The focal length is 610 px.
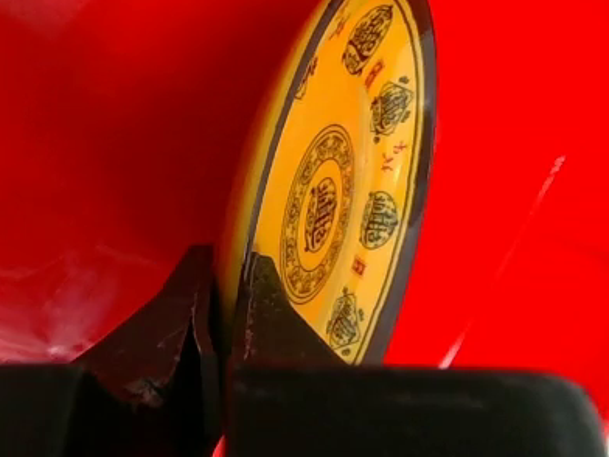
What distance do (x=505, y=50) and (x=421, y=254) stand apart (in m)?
0.09

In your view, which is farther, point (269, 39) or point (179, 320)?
point (269, 39)

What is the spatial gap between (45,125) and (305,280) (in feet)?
0.28

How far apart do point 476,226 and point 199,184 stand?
151 mm

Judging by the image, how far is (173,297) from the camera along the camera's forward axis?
0.352 feet

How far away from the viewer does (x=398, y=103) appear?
0.20 metres

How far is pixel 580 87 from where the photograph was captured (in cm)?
24.1

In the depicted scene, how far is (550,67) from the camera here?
235mm

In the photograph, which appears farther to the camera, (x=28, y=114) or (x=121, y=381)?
(x=28, y=114)

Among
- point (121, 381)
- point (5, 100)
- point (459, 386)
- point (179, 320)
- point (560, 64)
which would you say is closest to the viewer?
point (459, 386)

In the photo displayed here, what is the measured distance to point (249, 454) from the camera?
0.03 m

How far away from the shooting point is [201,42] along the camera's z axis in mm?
170

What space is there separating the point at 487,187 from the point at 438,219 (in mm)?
32

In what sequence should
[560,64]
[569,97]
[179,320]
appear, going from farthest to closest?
[569,97], [560,64], [179,320]

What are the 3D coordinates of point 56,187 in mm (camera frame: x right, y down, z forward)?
(-66, -11, 158)

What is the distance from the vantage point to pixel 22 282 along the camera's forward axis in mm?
162

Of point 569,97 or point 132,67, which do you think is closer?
point 132,67

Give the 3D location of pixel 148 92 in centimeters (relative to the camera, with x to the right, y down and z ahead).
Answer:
(-4.3, -3.8, 16.5)

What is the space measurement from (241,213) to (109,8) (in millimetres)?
74

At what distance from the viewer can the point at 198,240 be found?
193mm

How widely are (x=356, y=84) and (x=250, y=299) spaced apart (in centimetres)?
9.1

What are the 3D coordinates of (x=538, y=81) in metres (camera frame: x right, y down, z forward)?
(0.094, -0.059, 0.250)

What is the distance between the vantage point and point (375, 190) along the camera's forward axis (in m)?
0.20
